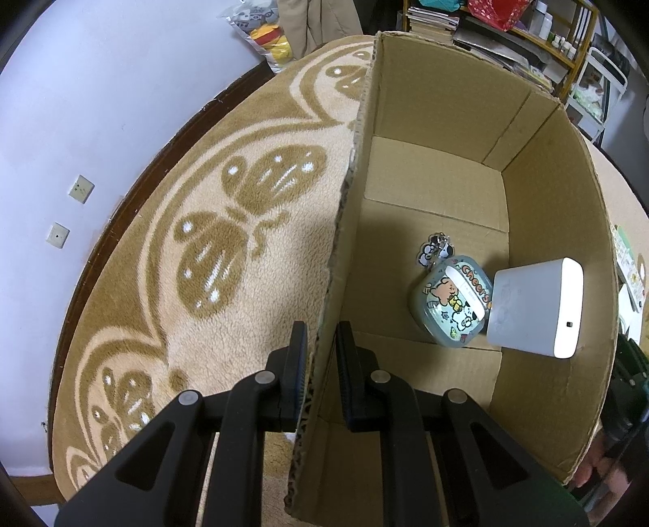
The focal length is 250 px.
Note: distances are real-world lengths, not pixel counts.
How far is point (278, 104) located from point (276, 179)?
5.22 inches

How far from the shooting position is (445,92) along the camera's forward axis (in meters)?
0.13

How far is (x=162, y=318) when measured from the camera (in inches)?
8.23

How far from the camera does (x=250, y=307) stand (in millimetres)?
196

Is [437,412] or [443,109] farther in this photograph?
[443,109]

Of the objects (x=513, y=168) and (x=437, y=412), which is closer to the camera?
(x=437, y=412)

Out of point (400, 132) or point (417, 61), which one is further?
point (400, 132)

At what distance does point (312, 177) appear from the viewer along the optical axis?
0.739 ft

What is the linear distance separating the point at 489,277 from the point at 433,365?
0.08 metres

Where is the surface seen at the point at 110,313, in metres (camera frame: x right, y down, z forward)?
(-0.256, 0.059, 0.221)

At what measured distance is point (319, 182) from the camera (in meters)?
0.22

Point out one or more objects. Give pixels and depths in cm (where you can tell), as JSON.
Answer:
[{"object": "cartoon-printed earbud case", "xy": [452, 304], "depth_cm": 14.2}, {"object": "open cardboard box", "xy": [548, 183]}]

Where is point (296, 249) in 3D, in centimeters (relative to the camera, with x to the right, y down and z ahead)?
(-2.0, -1.3, 20.5)

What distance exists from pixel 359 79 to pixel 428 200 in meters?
0.22

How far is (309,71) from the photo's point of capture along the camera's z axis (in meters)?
0.30

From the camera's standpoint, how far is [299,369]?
81 millimetres

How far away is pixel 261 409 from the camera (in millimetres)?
65

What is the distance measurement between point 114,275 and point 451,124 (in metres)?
0.39
